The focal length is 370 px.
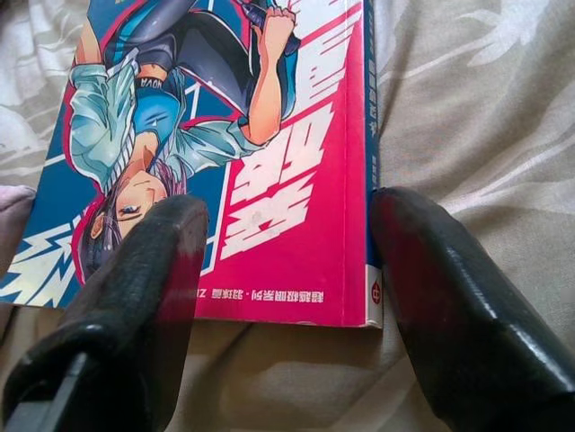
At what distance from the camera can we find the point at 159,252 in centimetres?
6.4

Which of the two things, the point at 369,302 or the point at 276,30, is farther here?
the point at 276,30

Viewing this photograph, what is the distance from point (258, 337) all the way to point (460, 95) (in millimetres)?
96

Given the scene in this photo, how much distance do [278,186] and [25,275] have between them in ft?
0.390

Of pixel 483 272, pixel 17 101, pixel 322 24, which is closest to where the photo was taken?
pixel 483 272

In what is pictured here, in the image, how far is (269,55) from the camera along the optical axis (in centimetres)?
14.1

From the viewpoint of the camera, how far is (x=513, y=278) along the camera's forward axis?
3.18 inches

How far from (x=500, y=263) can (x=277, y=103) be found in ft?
0.291

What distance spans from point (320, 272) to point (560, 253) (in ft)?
0.185

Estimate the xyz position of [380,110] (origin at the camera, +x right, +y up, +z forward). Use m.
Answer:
(0.032, 0.034, 0.118)

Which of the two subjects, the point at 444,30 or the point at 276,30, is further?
the point at 276,30

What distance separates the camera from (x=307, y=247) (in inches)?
4.14

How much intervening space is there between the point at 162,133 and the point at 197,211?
75 mm

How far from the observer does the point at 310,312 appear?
3.84 inches

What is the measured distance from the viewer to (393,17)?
0.415 ft

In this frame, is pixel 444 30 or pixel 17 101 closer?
pixel 444 30

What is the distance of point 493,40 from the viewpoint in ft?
0.356

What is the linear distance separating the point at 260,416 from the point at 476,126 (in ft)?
0.342

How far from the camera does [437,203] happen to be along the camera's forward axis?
3.83 inches

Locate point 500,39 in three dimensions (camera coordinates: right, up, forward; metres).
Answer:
(0.066, 0.053, 0.108)

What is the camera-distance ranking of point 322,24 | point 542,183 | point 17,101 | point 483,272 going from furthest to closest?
point 17,101 → point 322,24 → point 542,183 → point 483,272

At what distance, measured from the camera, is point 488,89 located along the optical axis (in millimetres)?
104

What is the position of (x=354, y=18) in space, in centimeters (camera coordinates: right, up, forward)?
(2.6, 7.0, 12.8)
